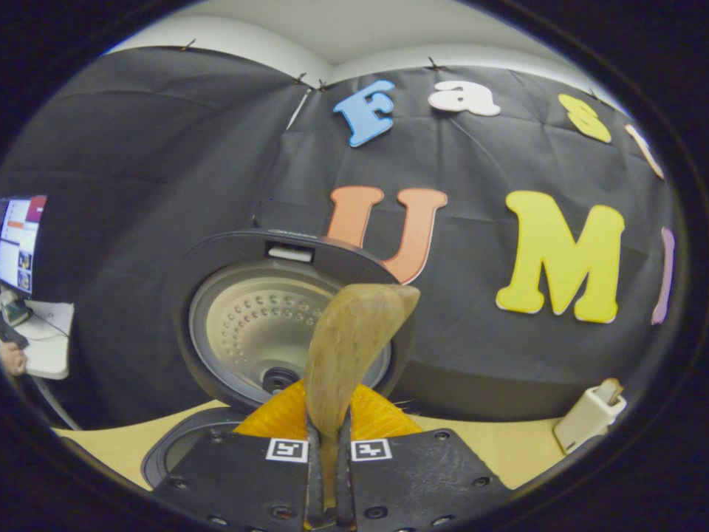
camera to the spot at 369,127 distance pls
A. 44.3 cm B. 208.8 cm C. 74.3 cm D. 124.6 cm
C
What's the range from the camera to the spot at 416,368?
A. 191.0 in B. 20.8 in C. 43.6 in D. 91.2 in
B
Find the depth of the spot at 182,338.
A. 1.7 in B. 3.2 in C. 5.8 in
C
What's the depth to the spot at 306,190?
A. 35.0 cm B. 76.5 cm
B
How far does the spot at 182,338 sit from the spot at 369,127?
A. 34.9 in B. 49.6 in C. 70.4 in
A
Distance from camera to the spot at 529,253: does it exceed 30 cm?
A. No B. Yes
B
